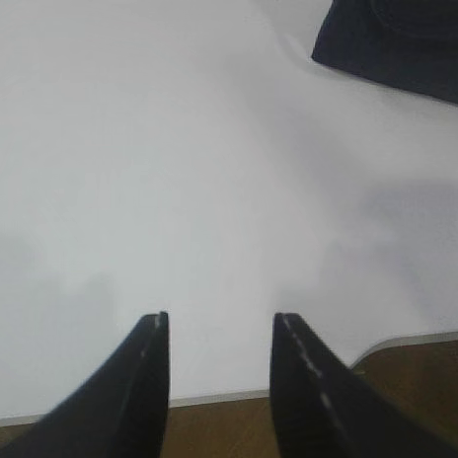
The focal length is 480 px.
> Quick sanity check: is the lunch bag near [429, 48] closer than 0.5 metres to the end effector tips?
Yes
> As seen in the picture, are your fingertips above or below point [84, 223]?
Below
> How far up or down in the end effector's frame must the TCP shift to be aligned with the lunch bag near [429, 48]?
Up 0.062 metres
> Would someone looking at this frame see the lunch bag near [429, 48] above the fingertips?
Yes
